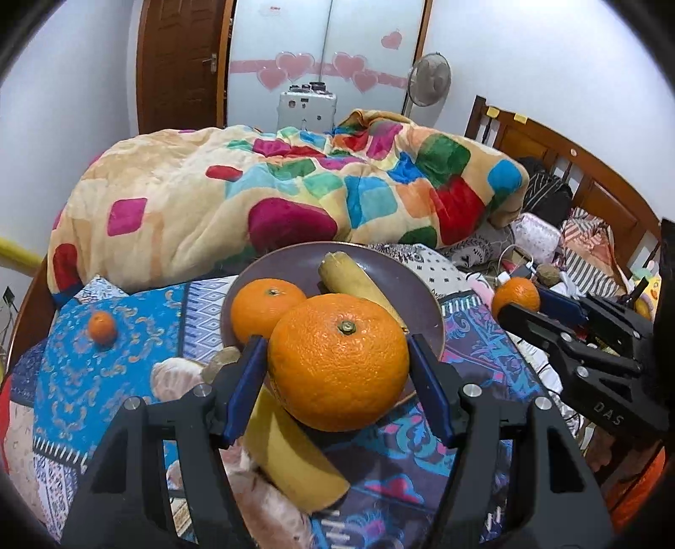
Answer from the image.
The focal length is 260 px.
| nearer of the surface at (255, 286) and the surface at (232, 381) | the surface at (232, 381) |
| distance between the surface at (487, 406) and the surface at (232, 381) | 3.3 inches |
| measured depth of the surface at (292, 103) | 52.9 inches |
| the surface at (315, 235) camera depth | 16.8 inches |
